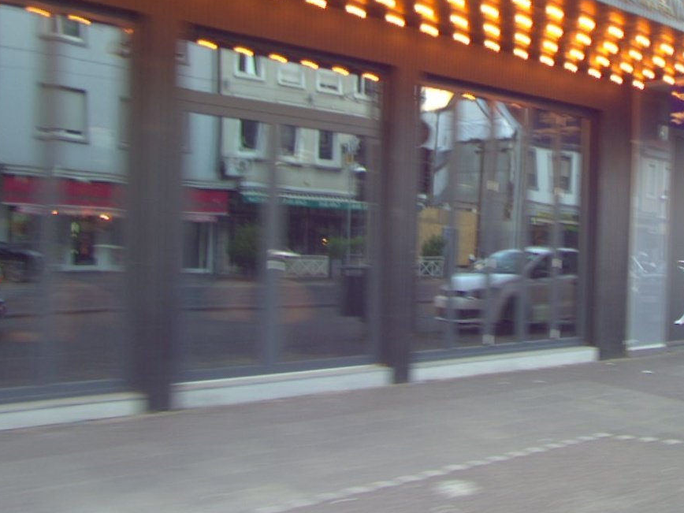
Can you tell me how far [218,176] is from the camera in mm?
31958

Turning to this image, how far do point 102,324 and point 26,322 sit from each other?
0.97 metres

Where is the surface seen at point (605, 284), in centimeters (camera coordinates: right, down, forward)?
(330, 34, 948)

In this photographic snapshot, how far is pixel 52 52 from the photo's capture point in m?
5.96

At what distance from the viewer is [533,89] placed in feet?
28.3

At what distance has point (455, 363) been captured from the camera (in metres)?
8.08

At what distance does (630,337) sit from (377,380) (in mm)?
4104

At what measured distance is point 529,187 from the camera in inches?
350

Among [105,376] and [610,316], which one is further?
[610,316]

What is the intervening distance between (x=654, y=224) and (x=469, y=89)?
11.4 ft

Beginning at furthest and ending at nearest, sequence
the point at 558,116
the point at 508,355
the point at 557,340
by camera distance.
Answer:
the point at 558,116, the point at 557,340, the point at 508,355

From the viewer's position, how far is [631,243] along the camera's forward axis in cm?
976

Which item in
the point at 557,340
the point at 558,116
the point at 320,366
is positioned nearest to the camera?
the point at 320,366

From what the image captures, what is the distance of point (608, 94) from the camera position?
9.37 meters

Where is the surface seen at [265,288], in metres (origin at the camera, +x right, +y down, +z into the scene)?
(-0.66, 0.28, 7.00)

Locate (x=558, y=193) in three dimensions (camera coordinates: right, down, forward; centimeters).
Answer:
(262, -73, 921)

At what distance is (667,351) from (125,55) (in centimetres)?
758

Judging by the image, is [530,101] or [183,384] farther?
[530,101]

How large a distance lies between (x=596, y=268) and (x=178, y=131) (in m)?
5.56

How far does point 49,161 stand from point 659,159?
7525mm

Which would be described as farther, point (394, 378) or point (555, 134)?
point (555, 134)

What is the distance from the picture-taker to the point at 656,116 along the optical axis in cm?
993

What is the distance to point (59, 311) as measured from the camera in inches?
246
